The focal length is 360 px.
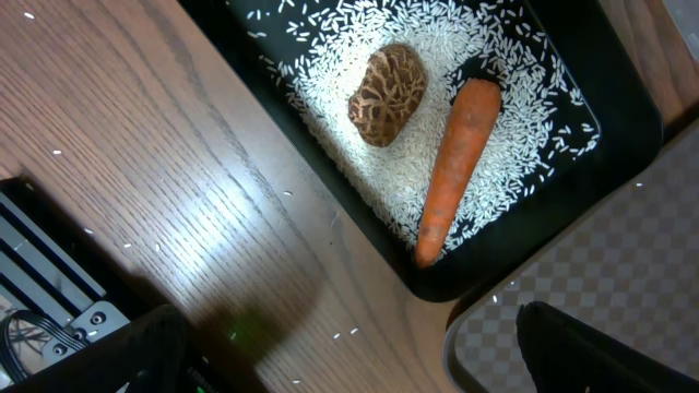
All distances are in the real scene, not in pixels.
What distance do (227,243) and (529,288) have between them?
23.8 cm

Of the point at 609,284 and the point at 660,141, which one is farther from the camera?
the point at 609,284

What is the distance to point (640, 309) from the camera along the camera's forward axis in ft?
0.937

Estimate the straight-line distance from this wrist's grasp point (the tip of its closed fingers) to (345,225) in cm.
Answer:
17.2

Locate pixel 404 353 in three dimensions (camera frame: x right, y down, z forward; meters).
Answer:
(0.043, 0.129, 0.294)

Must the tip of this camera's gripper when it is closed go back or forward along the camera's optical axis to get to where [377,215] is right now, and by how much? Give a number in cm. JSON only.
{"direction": "forward", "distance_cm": 16.8}

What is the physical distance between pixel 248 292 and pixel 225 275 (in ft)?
0.072

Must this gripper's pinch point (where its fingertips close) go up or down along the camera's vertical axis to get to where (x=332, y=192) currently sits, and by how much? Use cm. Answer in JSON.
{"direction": "up", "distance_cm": 3.7}

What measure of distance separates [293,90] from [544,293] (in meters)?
0.248

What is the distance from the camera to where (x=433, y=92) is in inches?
9.61

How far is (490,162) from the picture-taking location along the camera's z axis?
256mm

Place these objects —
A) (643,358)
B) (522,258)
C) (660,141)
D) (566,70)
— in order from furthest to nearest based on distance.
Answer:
(522,258) > (566,70) > (660,141) > (643,358)

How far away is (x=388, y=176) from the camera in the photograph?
257mm

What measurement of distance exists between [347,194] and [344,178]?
1.2cm

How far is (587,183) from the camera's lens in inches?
9.79

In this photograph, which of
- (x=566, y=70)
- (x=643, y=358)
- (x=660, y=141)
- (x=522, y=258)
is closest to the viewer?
(x=643, y=358)

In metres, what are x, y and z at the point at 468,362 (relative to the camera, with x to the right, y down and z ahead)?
(0.097, 0.139, 0.296)

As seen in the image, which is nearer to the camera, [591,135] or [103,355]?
[103,355]

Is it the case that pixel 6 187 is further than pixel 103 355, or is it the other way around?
pixel 6 187

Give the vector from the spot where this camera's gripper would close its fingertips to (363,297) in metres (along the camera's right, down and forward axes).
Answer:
(0.009, 0.046, 0.186)

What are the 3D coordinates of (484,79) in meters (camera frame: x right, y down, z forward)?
(0.091, -0.081, 0.243)

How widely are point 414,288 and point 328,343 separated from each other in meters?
0.089

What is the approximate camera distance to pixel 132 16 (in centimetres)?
23.2

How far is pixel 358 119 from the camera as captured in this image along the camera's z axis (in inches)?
9.12

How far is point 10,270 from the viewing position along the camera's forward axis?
243 millimetres

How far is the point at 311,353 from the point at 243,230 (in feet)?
0.386

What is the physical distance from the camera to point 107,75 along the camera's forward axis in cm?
24.1
